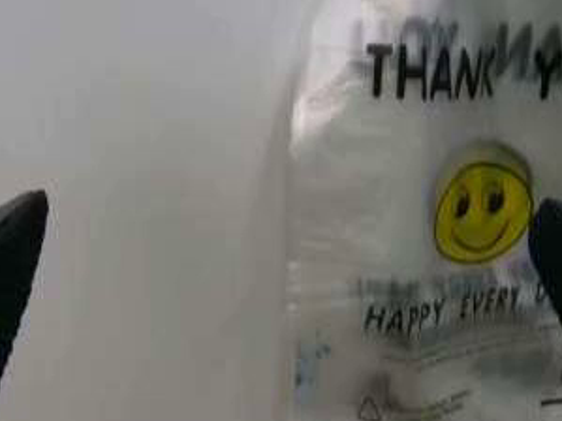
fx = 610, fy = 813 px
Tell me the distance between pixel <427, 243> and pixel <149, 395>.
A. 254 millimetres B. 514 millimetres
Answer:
A
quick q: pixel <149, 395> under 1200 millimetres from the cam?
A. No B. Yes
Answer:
B
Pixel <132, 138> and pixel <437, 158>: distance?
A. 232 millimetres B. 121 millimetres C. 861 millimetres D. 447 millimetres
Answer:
A
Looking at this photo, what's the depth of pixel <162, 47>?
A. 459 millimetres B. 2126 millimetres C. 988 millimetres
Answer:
A
